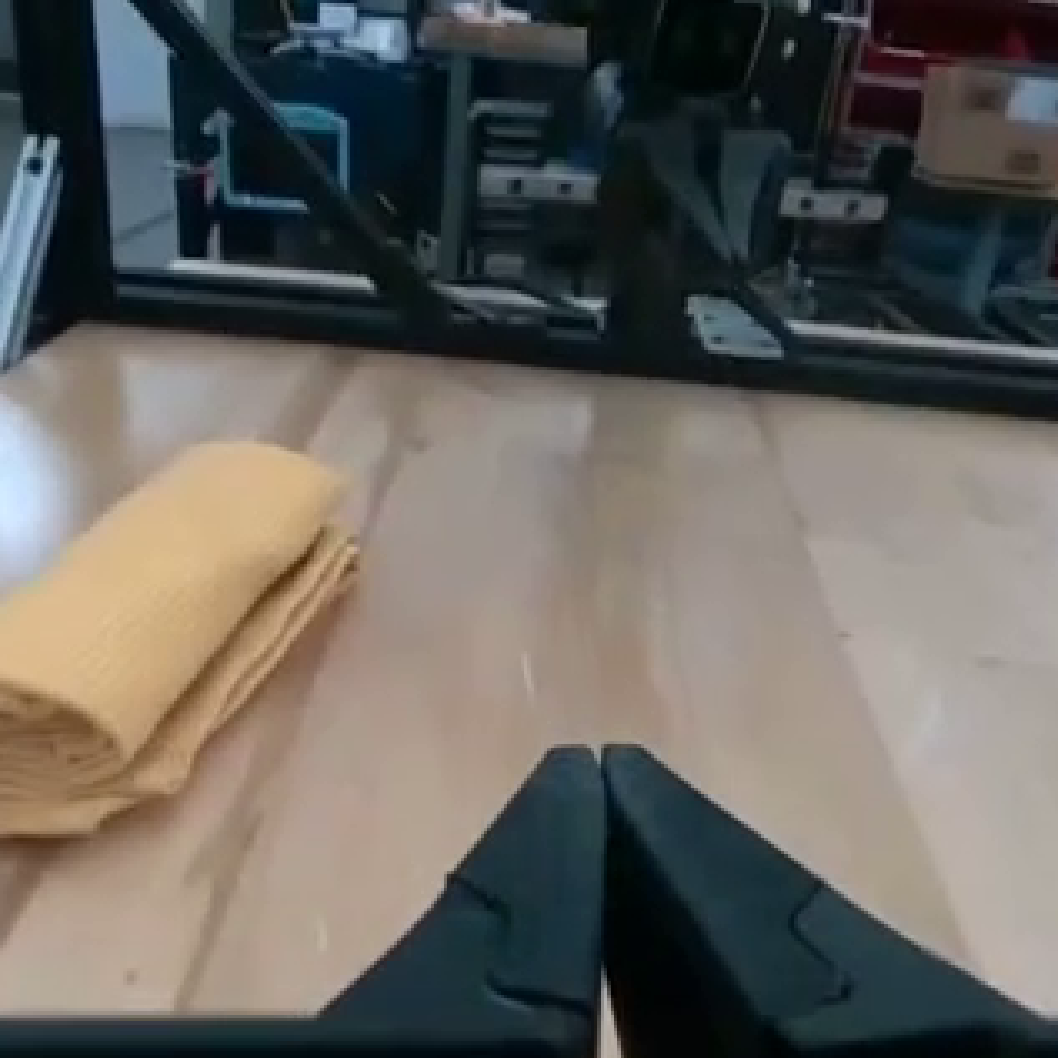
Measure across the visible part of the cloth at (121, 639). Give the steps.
Physical size ≈ 6.8 cm
Opposite edges: (64, 559), (198, 746)
Size in pixels = √((198 - 64)² + (746 - 559)²) = 230 px
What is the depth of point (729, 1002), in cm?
6.6
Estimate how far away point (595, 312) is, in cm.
68.5
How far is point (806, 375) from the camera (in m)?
0.663
